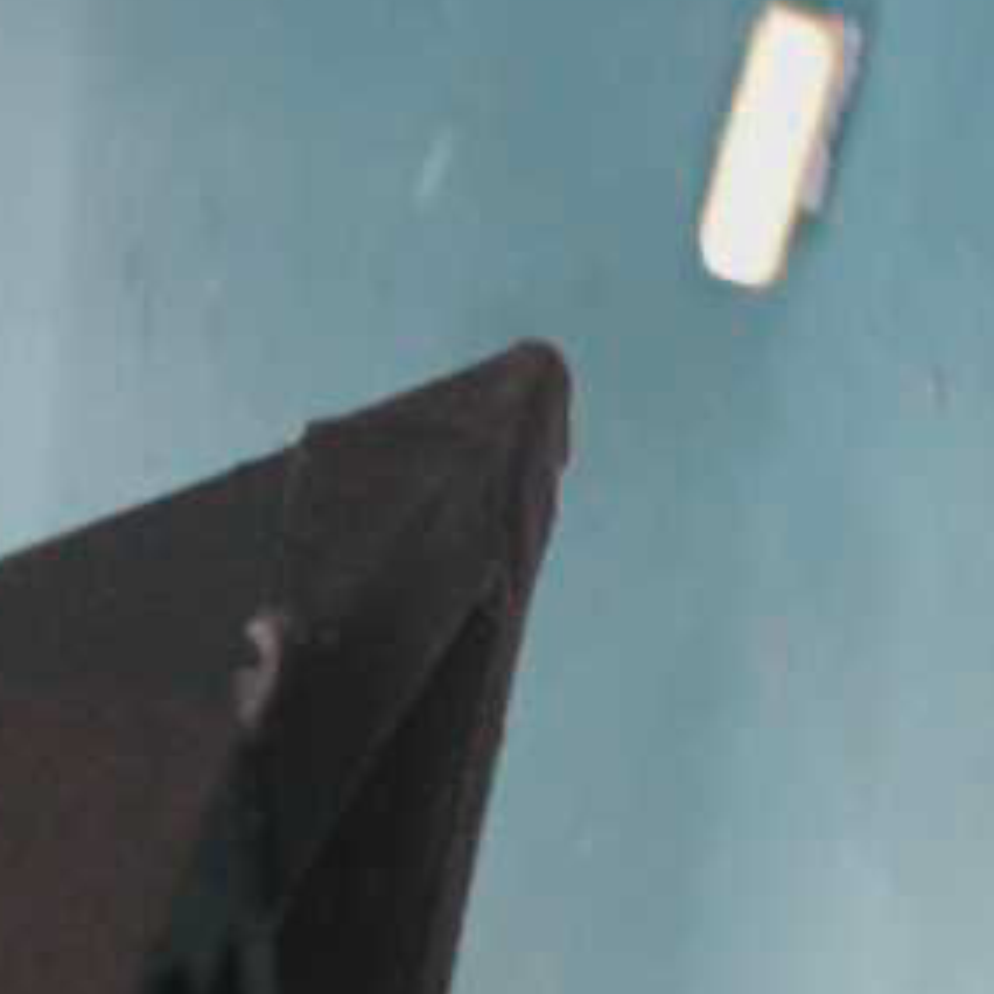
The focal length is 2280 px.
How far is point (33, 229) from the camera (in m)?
0.212
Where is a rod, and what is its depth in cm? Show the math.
Pixel: (778, 141)
Opposite edges: (739, 286), (814, 6)
Size in the image = sqrt((814 - 739)^2 + (286 - 6)^2) = 290 px
Real size: about 2.7 cm
Depth = focal length * real size / size in the image = 2280 * 2.7 / 290 = 21.2 cm
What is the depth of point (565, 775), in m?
0.228
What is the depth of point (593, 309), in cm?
21.8
